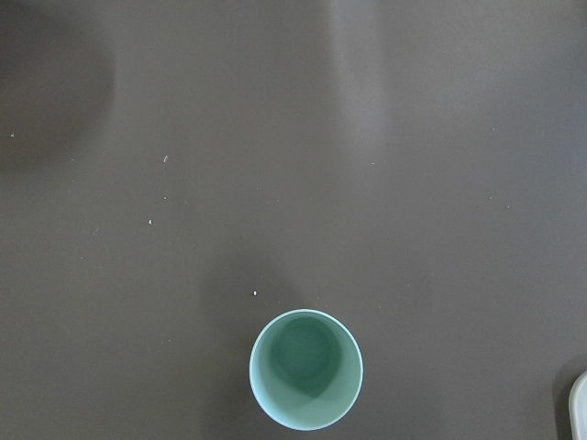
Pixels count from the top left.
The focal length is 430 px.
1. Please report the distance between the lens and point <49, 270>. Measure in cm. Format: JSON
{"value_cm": 37.7}
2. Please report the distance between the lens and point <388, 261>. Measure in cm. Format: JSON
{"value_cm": 37.6}
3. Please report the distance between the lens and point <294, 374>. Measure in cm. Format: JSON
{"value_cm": 36.1}
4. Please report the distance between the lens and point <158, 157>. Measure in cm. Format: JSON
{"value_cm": 39.2}
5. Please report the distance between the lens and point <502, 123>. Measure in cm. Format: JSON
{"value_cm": 39.5}
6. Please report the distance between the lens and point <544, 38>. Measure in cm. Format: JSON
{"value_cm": 40.7}
